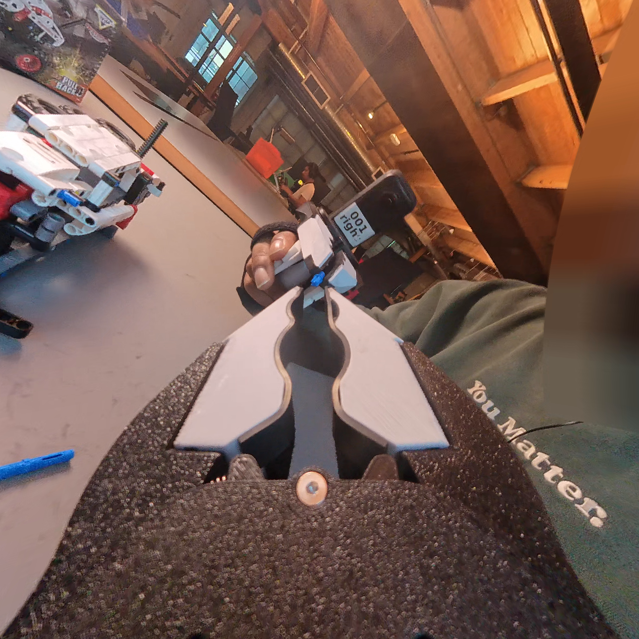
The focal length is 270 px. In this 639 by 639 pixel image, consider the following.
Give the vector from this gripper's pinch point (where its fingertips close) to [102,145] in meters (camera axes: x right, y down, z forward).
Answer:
(-0.153, -0.109, 0.037)

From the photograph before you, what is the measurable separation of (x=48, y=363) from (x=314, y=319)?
29.0 centimetres

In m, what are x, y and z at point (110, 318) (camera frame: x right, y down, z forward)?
(-0.157, -0.001, 0.201)

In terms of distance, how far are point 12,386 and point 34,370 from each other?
0.043 feet

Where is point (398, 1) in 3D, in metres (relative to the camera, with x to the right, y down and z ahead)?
(0.838, -3.355, 2.831)

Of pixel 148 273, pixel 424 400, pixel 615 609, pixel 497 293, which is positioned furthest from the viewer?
pixel 497 293

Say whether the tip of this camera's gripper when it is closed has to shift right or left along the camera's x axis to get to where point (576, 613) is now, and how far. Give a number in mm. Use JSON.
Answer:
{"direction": "right", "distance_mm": 39}

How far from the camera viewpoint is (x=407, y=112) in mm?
3621

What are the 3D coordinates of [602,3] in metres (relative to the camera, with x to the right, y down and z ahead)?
(2.161, -2.412, 2.049)

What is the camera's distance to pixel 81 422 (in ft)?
0.47

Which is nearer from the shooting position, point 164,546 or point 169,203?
point 164,546

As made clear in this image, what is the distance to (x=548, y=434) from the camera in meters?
0.22

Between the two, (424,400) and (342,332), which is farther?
(342,332)

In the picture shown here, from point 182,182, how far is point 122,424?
558 mm

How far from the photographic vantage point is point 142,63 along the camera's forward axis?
2.87 m

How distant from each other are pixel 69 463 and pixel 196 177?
0.62m

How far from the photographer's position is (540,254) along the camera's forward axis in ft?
13.43

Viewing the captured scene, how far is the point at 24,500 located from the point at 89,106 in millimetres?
623

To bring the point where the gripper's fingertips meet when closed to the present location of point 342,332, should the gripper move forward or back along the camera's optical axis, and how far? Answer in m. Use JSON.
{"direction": "back", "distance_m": 0.051}

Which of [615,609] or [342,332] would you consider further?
[615,609]

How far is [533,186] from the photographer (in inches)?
138.44

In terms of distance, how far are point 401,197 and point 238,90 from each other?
6.47 meters

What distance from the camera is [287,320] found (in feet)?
0.35

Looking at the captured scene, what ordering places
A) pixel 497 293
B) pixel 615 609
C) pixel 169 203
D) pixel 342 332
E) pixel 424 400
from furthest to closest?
pixel 169 203, pixel 497 293, pixel 615 609, pixel 342 332, pixel 424 400

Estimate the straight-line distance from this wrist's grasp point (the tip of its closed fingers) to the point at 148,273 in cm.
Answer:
21.2

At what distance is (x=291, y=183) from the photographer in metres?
4.21

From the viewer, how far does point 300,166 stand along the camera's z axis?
4745 millimetres
